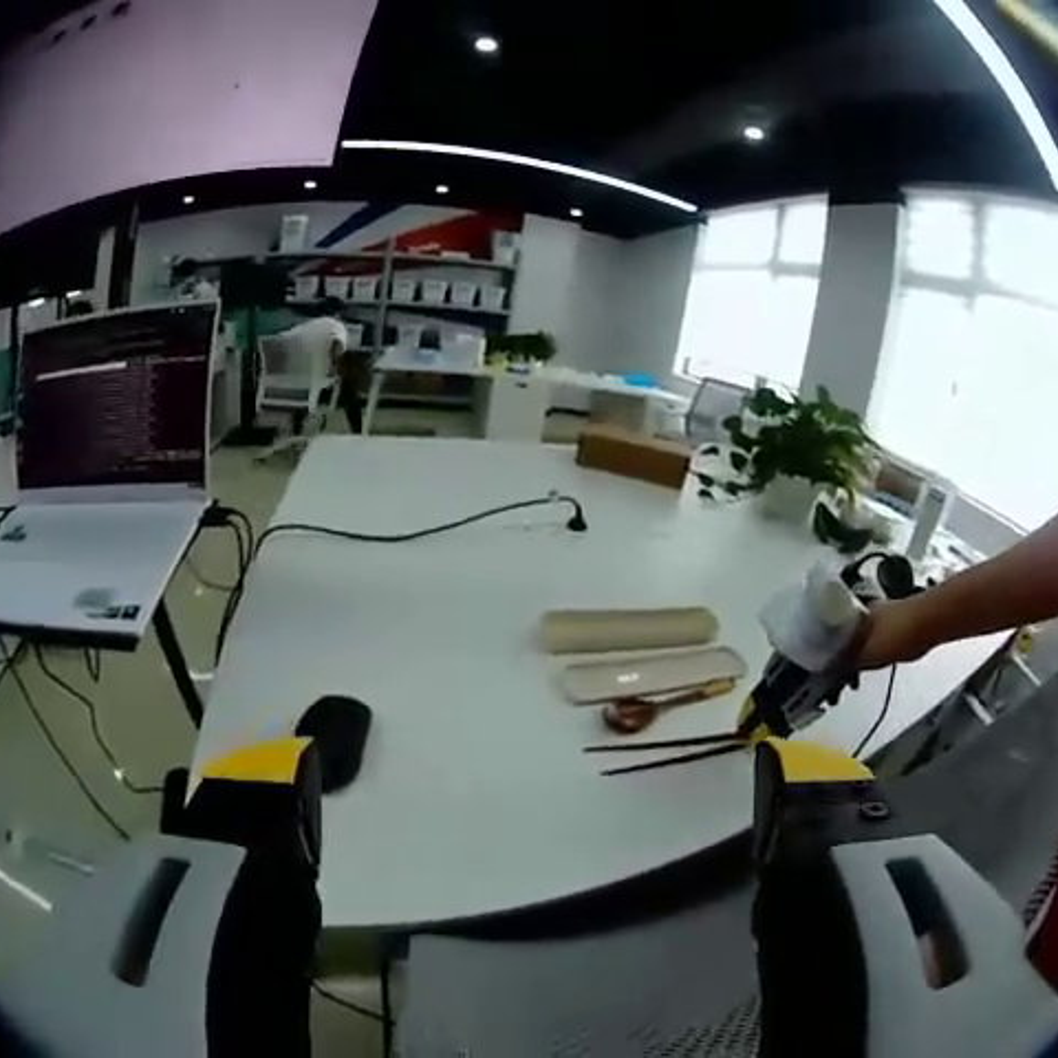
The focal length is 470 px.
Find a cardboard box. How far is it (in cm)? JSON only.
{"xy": [609, 450], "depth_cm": 123.6}
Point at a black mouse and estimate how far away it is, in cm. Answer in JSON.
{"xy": [336, 721], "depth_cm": 34.7}
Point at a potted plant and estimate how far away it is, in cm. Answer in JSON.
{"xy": [796, 450], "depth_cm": 110.4}
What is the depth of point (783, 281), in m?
3.302
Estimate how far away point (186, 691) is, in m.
0.628
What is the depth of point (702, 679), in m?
0.515
